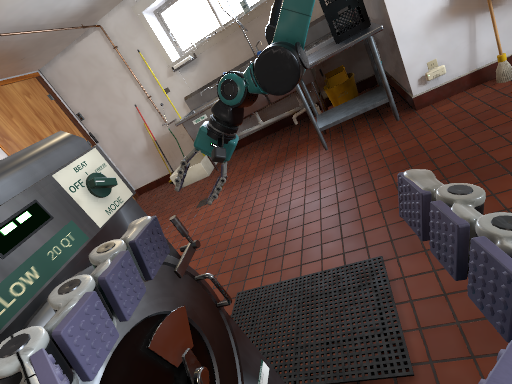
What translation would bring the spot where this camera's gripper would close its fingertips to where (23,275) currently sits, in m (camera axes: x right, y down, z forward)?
(-0.342, 0.108, 0.284)

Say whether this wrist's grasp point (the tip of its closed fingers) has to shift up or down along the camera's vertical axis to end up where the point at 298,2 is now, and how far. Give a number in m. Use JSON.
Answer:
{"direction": "up", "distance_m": 0.322}

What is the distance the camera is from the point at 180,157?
5106 millimetres

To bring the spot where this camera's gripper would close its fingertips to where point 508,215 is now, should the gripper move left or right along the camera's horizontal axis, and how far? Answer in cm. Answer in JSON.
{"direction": "right", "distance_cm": 6.6}

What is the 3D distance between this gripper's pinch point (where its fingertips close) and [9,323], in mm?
450

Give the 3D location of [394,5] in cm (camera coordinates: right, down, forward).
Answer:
(110.8, -149.2, 242.2)

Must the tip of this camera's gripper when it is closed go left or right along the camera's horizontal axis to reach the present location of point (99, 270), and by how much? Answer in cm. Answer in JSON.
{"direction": "left", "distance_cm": 6.8}

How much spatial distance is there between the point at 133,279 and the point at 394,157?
98.17 inches

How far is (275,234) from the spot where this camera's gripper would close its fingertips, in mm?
2163

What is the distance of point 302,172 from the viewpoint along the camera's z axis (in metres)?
2.94

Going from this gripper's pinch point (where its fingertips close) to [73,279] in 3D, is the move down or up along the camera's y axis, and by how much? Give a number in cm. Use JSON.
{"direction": "down", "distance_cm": 2.1}

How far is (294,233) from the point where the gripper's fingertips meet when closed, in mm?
2061

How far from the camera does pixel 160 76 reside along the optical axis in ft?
14.58

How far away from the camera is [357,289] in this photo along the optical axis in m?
1.50

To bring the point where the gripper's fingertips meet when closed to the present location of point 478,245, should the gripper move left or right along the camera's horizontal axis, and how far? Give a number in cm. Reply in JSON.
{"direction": "right", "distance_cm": 5.2}

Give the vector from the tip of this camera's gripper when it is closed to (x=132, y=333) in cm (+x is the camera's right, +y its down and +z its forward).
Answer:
(-22.4, 23.5, 37.7)

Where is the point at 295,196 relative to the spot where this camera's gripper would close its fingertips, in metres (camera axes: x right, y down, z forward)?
(0.332, 0.028, 2.465)

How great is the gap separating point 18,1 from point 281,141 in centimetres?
297.1

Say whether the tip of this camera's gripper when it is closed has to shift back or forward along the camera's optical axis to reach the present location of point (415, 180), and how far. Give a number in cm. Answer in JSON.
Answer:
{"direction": "back", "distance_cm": 2.5}

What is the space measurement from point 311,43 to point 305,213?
2505 mm
